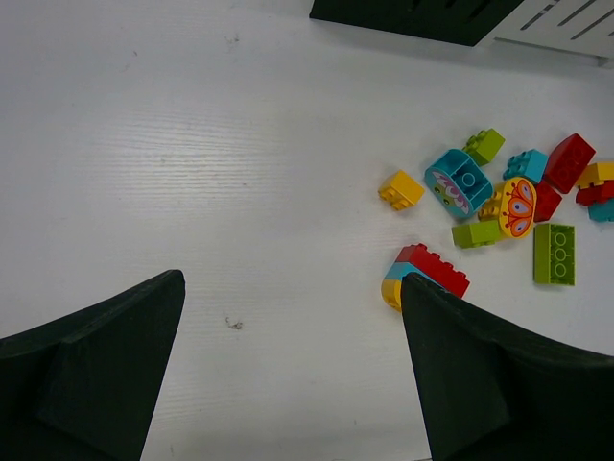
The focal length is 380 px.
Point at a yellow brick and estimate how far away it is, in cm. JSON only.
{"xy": [399, 189], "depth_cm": 34.6}
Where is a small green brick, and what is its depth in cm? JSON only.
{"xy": [554, 239], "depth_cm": 38.3}
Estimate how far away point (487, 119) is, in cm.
40.7
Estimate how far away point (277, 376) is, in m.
0.341
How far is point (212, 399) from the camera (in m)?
0.330
